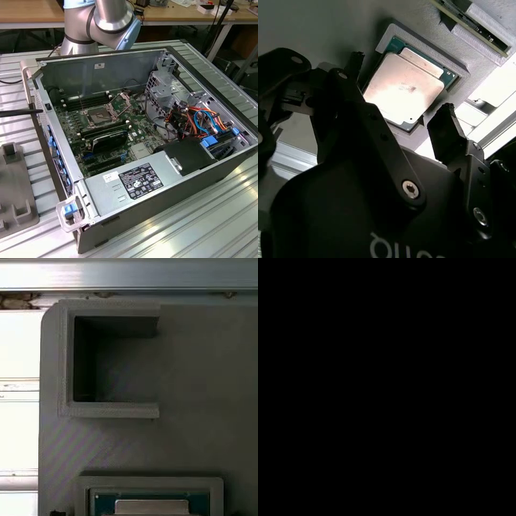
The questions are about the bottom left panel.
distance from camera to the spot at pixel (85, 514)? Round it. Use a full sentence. The camera is separated from the spot at pixel (85, 514) by 15 cm.
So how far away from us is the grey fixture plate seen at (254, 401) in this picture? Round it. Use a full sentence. The distance from the camera to the grey fixture plate seen at (254, 401) comes out to 16 cm.
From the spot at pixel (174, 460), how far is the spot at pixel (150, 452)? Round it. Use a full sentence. The spot at pixel (174, 460) and the spot at pixel (150, 452) are 1 cm apart.
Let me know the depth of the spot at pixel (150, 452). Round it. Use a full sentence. Looking through the camera, the spot at pixel (150, 452) is about 16 cm away.
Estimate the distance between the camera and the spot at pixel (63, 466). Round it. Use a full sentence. In camera coordinates, the spot at pixel (63, 466) has a depth of 16 cm.
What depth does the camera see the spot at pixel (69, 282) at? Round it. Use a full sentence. The distance between the lens and the spot at pixel (69, 282) is 17 cm.
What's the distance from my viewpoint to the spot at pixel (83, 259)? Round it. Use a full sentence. The spot at pixel (83, 259) has a depth from the camera of 17 cm.
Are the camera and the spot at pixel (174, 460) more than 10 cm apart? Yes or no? Yes.
